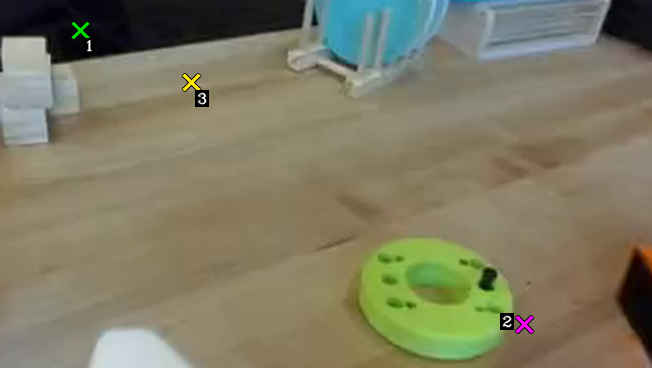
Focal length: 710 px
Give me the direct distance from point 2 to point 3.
36.6 cm
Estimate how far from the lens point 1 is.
158.4 cm
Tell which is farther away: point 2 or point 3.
Point 3
